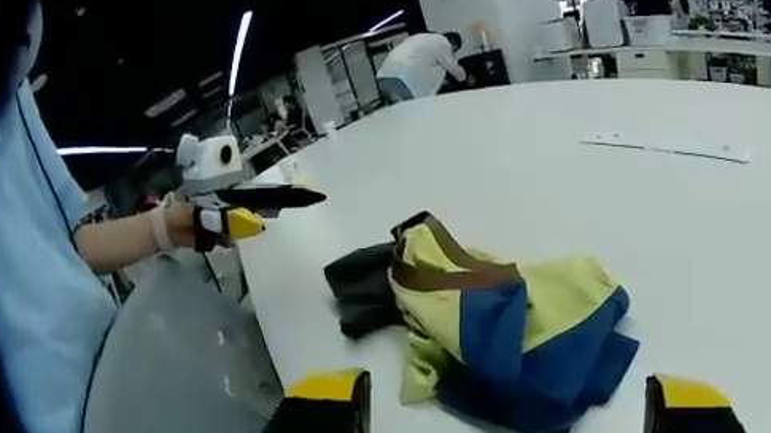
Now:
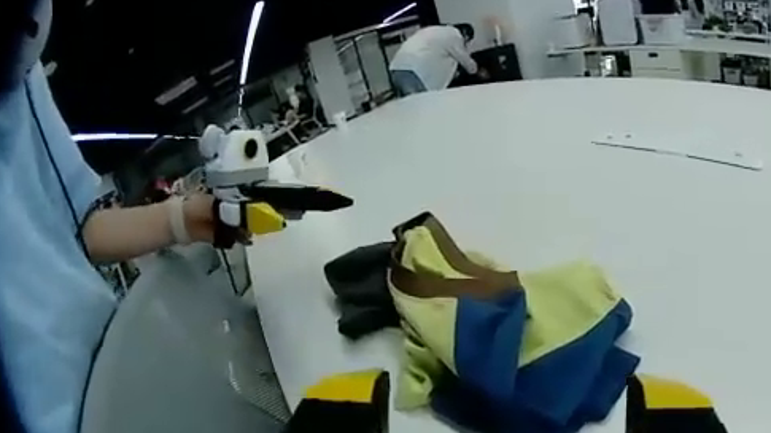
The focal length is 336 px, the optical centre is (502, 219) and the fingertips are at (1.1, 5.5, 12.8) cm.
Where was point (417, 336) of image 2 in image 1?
[421, 329]
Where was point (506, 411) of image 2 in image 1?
[513, 395]
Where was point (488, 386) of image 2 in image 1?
[495, 372]
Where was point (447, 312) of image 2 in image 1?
[451, 304]
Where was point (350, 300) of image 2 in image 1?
[351, 299]
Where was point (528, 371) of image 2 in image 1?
[532, 356]
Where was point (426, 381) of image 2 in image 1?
[432, 373]
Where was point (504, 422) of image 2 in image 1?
[511, 407]
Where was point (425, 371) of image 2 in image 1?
[430, 363]
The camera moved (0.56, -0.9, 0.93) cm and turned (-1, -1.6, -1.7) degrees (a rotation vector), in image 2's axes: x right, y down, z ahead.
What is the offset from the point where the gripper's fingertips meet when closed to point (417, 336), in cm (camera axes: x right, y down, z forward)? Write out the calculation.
Match in image 1: (421, 329)
Lens distortion: too large to triangulate
Estimated depth ≈ 21.7 cm
Right of the camera ≈ -5.9 cm
Down from the camera ≈ 8.1 cm
Offset = (right, down, depth) − fingertips = (-5.9, 8.1, 21.7) − (1.1, 5.5, 12.8) = (-7.0, 2.6, 8.9) cm
If I closed now, would that point be between the fingertips? no
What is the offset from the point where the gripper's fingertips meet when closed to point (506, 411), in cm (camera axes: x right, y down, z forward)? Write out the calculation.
Match in image 1: (513, 395)
Lens distortion: too large to triangulate
Estimated depth ≈ 16.2 cm
Right of the camera ≈ 0.2 cm
Down from the camera ≈ 10.4 cm
Offset = (right, down, depth) − fingertips = (0.2, 10.4, 16.2) − (1.1, 5.5, 12.8) = (-0.9, 4.9, 3.4) cm
If I closed now, would that point be between the fingertips? no
